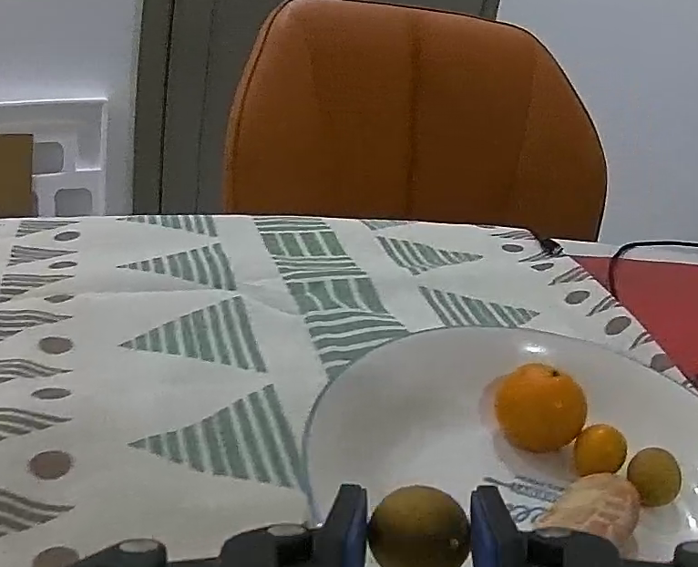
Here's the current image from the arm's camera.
### Are the camera and point (575, 322) separated by more than 20 centimetres? True or false?
true

### Tell me the distance between the camera and point (467, 201). (Unit: centimeters)
83

### Which of point (279, 57) and point (97, 107) is the camera farther from?
point (97, 107)

### How far does the camera sit from point (84, 499), in centimeters?
25

### Which one is more distant from the lens: point (205, 129) or point (404, 31)?
point (205, 129)

### dist point (97, 107) to point (279, 57), in centimeters?
103

### Now find how far point (575, 322) is from point (404, 31). (Unit: centimeters)
49

